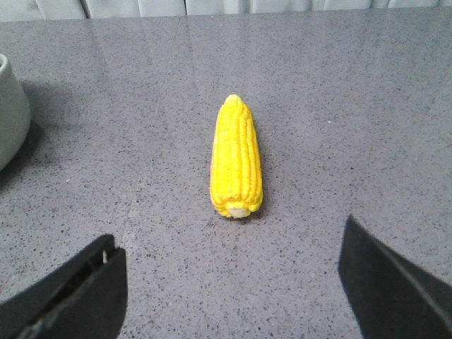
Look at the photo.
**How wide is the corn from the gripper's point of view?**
0.048 m.

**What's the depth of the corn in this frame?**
0.326 m.

